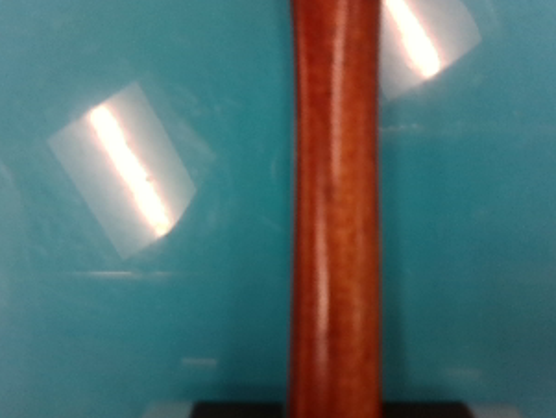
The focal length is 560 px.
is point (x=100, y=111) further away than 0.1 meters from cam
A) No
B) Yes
A
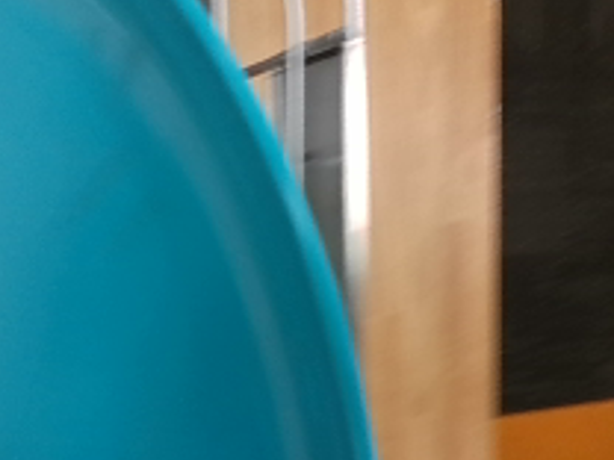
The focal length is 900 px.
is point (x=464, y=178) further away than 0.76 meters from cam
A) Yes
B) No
B
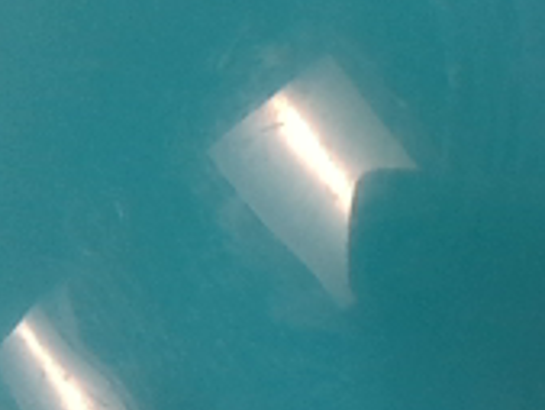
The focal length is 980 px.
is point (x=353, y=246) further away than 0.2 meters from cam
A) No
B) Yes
A
